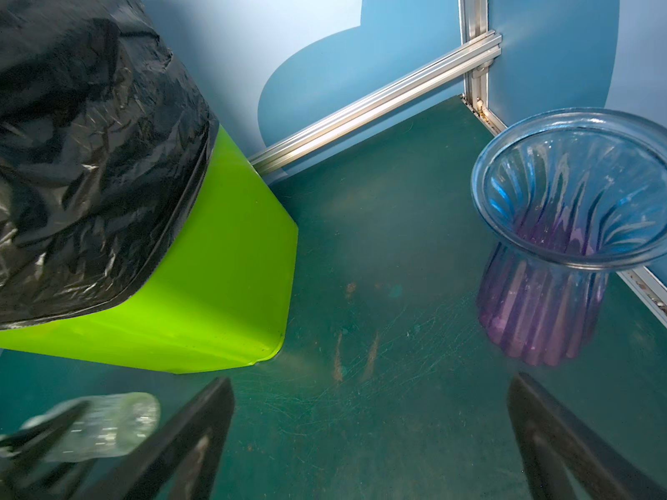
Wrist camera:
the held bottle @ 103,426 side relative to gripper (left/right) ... Left
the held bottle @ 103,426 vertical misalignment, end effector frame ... Down 0.27 m
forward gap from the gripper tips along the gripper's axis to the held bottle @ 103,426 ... 0.15 m
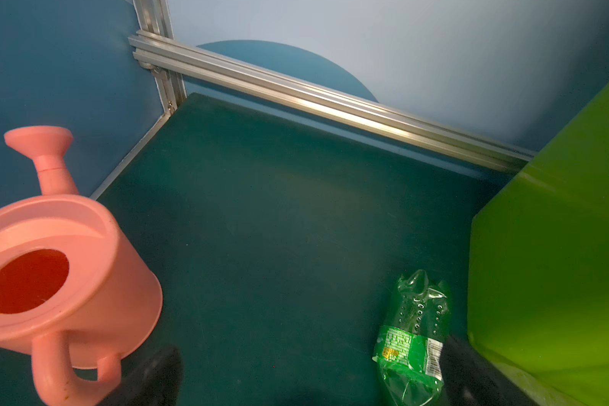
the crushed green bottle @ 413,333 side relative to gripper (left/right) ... Right
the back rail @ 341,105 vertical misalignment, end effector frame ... Up 0.04 m
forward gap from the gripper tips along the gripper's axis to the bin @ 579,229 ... 0.13 m
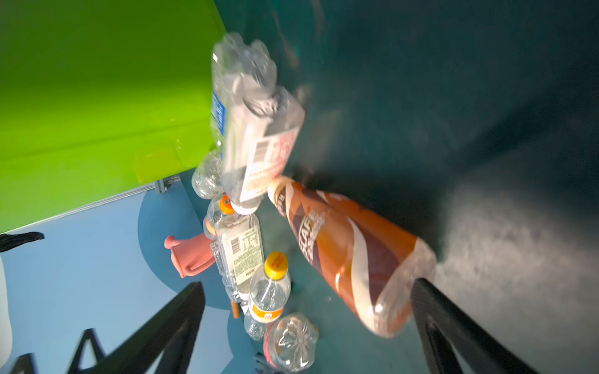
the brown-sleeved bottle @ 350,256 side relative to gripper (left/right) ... Right
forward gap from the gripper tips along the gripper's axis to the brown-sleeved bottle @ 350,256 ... 0.03 m
